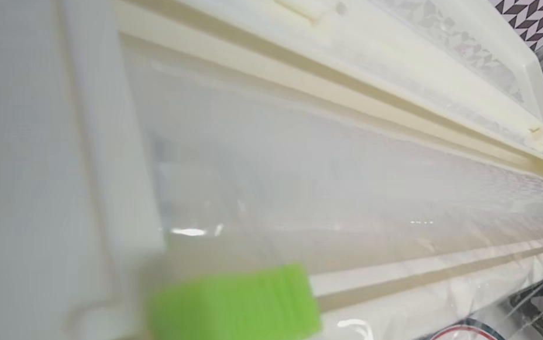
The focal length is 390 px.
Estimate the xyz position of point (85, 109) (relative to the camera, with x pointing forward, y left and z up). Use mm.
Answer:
(84, 31, 10)

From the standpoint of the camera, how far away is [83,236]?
0.074 metres

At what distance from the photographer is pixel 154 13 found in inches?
4.27

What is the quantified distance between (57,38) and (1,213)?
3.2 centimetres

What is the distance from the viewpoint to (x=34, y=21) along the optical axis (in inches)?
3.36

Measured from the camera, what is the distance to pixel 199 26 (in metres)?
0.115

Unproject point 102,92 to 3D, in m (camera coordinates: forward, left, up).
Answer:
(0.087, 0.030, 0.013)

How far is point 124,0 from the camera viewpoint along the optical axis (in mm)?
104

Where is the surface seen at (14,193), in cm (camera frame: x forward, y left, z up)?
(7.2, 3.7, -0.4)

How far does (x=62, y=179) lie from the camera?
0.251 ft

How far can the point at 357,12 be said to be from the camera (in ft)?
0.508

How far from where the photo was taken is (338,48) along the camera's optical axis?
146 mm

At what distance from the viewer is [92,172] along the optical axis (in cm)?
8.0

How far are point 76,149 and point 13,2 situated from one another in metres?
0.026
